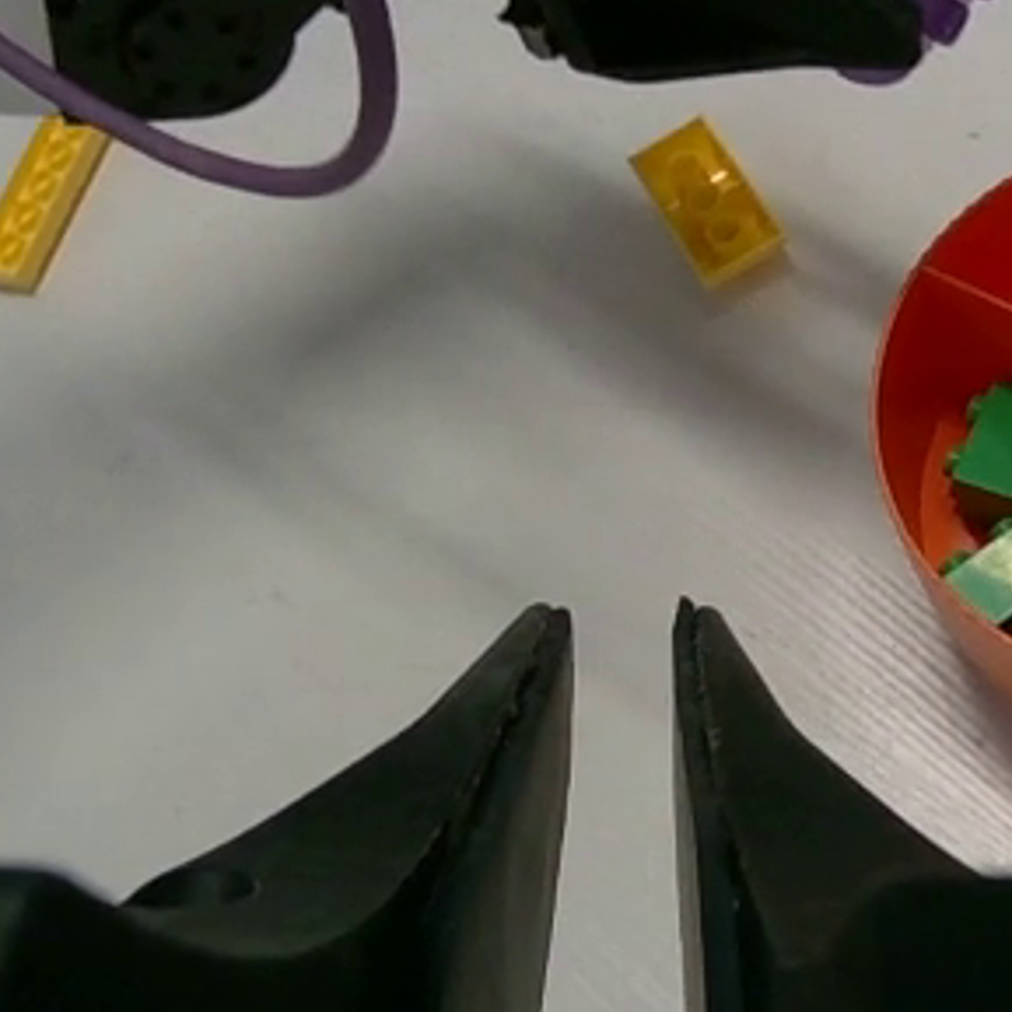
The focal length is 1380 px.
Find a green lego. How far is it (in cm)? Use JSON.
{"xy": [1003, 467], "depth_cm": 36.2}
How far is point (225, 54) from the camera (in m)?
0.377
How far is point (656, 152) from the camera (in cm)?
48.9
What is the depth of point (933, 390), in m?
0.377
